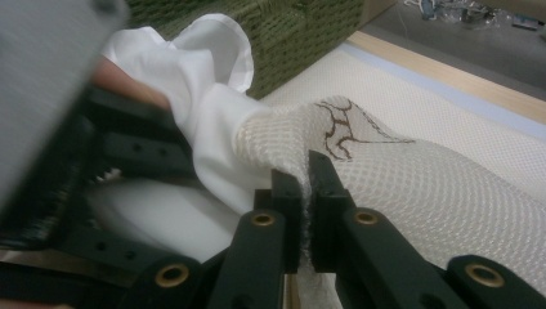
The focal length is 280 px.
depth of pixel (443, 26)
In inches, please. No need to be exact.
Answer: 70 inches.
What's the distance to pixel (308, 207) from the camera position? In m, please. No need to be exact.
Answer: 0.08 meters.
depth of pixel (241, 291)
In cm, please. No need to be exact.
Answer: 5 centimeters.
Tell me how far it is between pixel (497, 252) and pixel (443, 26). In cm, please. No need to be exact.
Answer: 208 centimeters.
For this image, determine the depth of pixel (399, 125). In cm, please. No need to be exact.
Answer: 33 centimeters.
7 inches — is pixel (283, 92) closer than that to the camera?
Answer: No.
